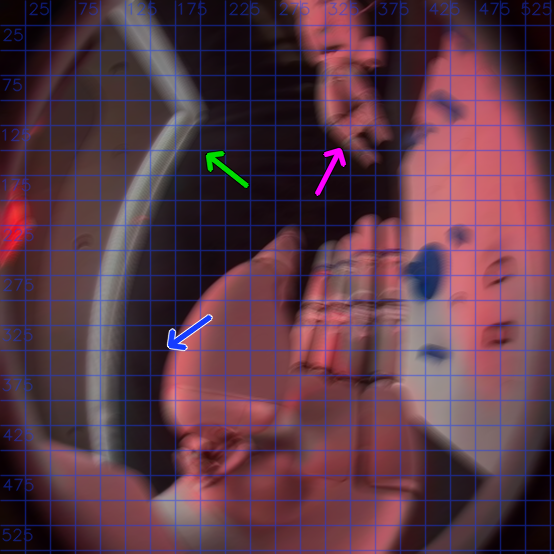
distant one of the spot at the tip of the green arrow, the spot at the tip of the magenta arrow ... The spot at the tip of the green arrow
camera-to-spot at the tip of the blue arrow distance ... 692 millimetres
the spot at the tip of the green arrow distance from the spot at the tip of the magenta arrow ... 842 millimetres
